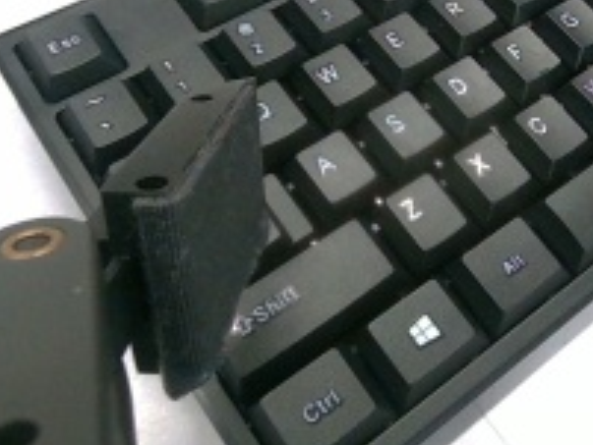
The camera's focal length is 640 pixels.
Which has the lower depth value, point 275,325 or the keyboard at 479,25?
point 275,325
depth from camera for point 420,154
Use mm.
about 137 mm
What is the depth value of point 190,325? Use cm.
about 8.1 cm
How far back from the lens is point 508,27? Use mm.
about 156 mm
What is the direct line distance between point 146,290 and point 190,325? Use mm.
about 7 mm
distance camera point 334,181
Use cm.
about 13.5 cm
